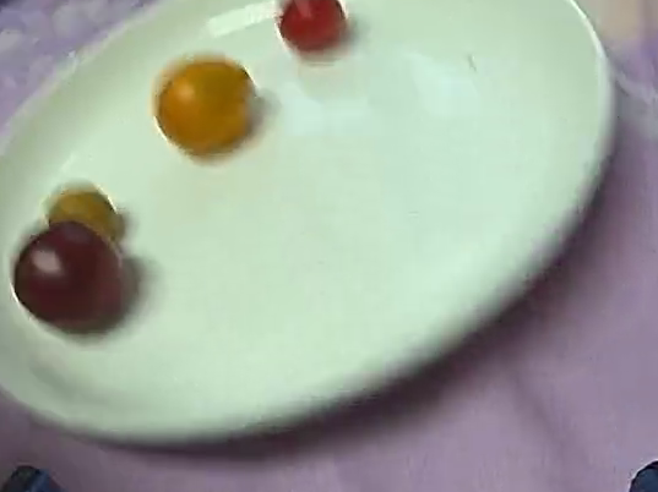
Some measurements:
Query: which way would the orange-yellow tomato near 204,102 have to go, left or right, to be in the middle of the frame horizontally?
Result: right
Query: Which horizontal direction in the frame leads the orange-yellow tomato near 204,102 to the white plate near 414,174?
Result: right
Query: Is the orange-yellow tomato near 204,102 narrow enough for gripper fingers that max out at 60 mm? Yes or no?
Result: yes
